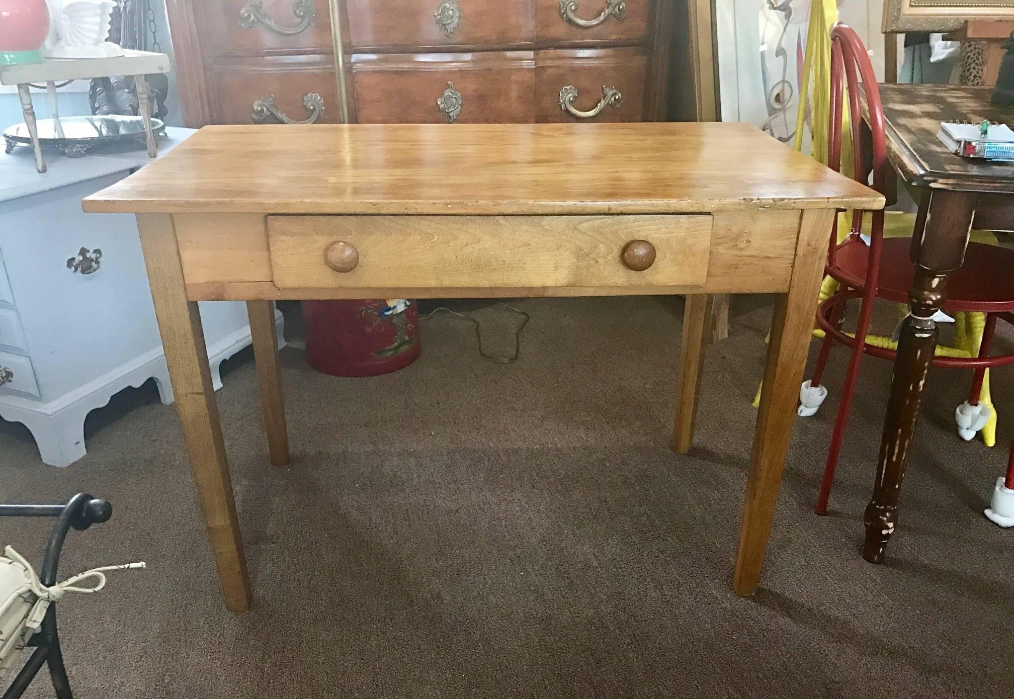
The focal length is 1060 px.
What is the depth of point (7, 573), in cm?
125.2
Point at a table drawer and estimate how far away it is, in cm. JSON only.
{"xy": [487, 252], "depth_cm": 146.0}
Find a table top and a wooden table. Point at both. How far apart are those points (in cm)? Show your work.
Table top: pixel (486, 171), depth: about 156.2 cm
Wooden table: pixel (480, 246), depth: about 145.5 cm
Gap across the image: about 12.0 cm
Depth gap = 156.2 - 145.5 = 10.7 cm
Total distance = sqrt(gap across the image^2 + depth gap^2) = sqrt(12.0^2 + 10.7^2) = 16.1 cm
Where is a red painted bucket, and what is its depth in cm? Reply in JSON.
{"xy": [361, 336], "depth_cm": 252.5}
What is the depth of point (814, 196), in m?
1.432
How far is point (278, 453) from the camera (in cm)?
214.1
